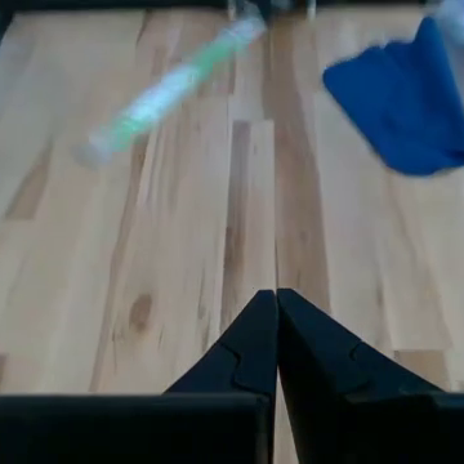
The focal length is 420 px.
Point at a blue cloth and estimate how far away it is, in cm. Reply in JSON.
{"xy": [392, 88], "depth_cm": 46.7}
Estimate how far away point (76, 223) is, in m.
0.386
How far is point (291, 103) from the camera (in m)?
0.465
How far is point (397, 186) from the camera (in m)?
0.397
